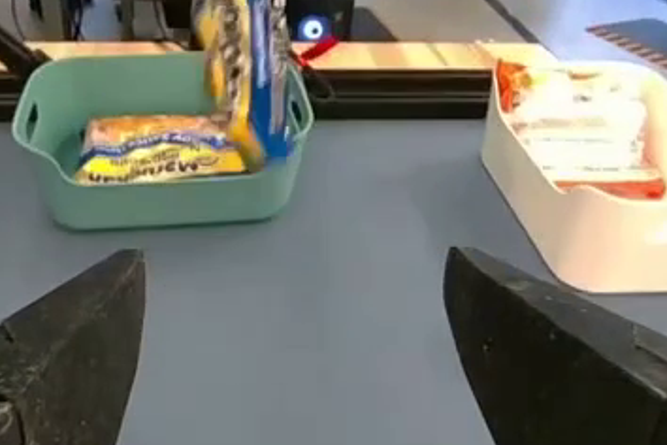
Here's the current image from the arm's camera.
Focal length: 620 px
If the robot's other arm moved the red Maruchan noodle packet at column 571, row 110 into line with this gripper, toward which side of the image would it move it?
left

Is the red Maruchan noodle packet at column 571, row 110 to the left or right of the green bin at column 81, row 87 in the image?
right

Would the gripper's fingertips be past the green bin at column 81, row 87 after a 500 mm push forward?
Yes.

